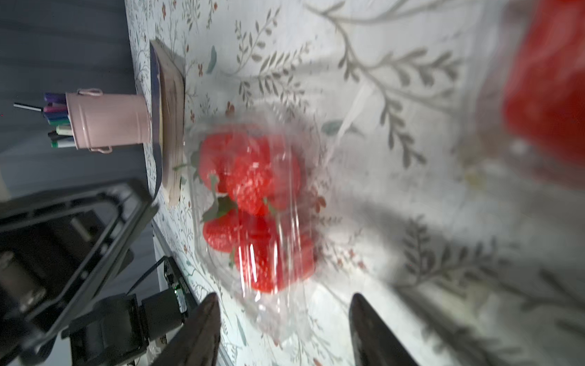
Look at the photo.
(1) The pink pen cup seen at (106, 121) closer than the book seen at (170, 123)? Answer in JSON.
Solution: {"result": false}
